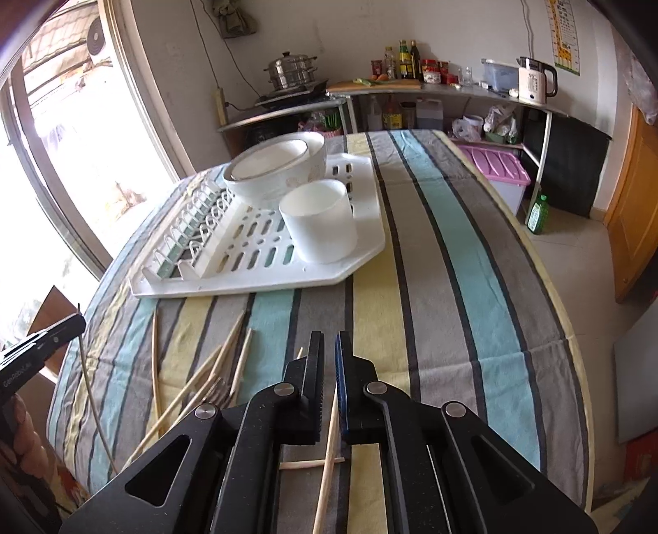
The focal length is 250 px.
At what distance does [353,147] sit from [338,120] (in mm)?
797

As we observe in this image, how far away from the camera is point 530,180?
2.945 ft

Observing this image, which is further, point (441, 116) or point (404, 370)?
point (441, 116)

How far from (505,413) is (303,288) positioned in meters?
0.219

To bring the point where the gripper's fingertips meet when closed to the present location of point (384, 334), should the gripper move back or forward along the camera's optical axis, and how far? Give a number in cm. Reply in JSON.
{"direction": "forward", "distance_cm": 7.6}

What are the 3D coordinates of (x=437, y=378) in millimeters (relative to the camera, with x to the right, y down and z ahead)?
(85, 79, 170)

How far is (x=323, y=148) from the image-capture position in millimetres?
304

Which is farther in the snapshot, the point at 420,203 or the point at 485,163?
the point at 485,163

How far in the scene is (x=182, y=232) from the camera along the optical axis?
35.8 centimetres

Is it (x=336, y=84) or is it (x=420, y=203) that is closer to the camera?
(x=420, y=203)

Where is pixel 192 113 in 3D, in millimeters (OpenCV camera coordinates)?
(-689, -827, 961)

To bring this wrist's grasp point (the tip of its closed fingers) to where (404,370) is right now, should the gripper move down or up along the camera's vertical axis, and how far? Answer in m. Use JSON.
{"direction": "down", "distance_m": 0.037}

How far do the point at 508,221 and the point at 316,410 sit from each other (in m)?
0.319

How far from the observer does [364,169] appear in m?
0.369

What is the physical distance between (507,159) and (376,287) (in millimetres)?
1431

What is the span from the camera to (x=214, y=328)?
24.5 cm

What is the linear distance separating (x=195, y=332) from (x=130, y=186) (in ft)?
11.931

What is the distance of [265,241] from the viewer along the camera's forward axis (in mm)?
310

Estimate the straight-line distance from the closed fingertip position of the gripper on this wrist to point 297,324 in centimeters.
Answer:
10.4

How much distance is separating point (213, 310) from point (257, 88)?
1696 mm

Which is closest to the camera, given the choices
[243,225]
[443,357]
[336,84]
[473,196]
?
[443,357]

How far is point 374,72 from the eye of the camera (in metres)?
1.099

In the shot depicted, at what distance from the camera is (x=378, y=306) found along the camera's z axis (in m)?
0.225

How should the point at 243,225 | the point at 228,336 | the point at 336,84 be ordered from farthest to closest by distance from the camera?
the point at 336,84, the point at 243,225, the point at 228,336

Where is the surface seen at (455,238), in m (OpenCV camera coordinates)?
(0.145, -0.043, 0.258)

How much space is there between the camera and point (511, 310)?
187mm

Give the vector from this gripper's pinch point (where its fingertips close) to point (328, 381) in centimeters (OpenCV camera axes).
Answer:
(0.0, 4.3, 5.1)
